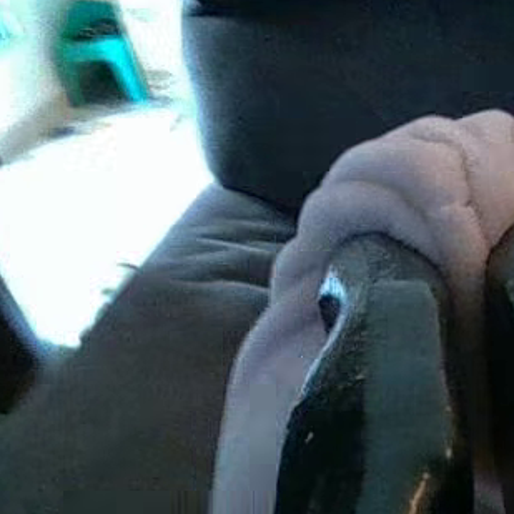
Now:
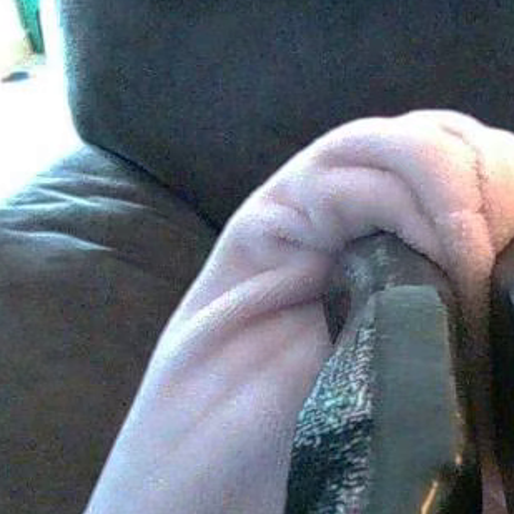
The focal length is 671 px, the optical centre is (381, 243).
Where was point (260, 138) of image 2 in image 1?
hidden
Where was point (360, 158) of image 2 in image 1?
moved
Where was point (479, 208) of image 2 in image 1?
moved
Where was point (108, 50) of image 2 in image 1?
[255, 95]
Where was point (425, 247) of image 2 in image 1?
moved
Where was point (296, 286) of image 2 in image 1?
moved
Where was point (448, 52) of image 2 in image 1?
out of view
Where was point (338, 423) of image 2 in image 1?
on the gripper
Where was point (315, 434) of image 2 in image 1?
on the gripper
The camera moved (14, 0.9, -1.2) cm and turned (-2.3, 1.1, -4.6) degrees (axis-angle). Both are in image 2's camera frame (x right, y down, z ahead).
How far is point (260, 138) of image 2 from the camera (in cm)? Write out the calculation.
Match in image 1: hidden, so can't triangulate
Depth ≈ 62.4 cm
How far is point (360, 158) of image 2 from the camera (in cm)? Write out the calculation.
Match in image 1: it moved, so can't triangulate
Depth ≈ 10.1 cm
